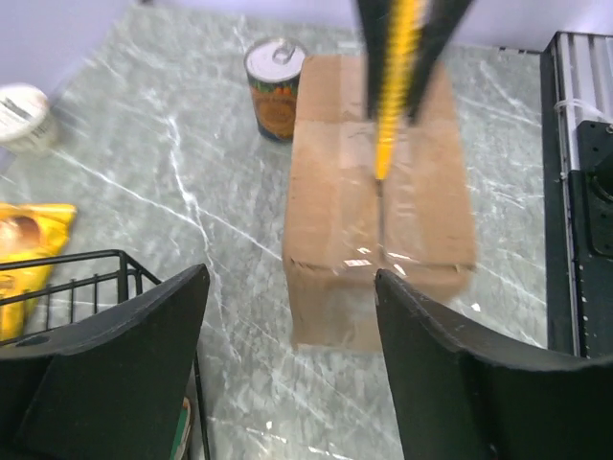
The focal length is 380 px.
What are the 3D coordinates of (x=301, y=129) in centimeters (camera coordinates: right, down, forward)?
(-0.3, -6.5, 23.6)

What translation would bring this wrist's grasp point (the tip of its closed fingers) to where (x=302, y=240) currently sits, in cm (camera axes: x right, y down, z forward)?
(0.4, -1.4, 4.9)

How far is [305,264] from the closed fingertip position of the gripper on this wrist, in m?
0.04

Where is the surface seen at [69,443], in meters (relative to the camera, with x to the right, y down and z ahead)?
(-0.044, 0.039, 0.069)

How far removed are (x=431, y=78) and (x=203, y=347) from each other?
34.1 cm

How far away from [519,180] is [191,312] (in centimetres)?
47.0

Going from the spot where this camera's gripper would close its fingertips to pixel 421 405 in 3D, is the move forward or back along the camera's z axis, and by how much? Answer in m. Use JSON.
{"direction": "back", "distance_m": 0.058}

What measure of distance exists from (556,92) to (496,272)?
318 millimetres

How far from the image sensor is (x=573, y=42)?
1.905 ft

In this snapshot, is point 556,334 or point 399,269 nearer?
point 399,269

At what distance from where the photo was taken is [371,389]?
1.205 ft

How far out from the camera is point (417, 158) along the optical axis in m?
0.22

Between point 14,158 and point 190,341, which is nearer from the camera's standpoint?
point 190,341

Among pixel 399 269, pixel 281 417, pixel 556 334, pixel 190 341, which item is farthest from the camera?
pixel 556 334

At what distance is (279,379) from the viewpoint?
0.37 m

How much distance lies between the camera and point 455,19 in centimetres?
13.7

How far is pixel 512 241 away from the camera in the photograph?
0.43 meters

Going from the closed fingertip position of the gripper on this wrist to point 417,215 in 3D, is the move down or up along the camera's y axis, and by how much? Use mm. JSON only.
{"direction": "up", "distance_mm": 27}

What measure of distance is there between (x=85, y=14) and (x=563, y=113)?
73.9 centimetres

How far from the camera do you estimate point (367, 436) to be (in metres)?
0.35

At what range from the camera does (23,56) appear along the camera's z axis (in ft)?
1.70

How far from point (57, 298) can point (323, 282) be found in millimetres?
374

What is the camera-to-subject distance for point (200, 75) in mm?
579

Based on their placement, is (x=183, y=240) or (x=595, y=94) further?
(x=595, y=94)

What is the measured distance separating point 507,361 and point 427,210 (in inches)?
5.84

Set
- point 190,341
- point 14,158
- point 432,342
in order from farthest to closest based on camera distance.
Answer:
point 14,158 → point 190,341 → point 432,342

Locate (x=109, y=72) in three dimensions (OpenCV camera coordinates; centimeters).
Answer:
(-31.1, -25.4, 59.0)
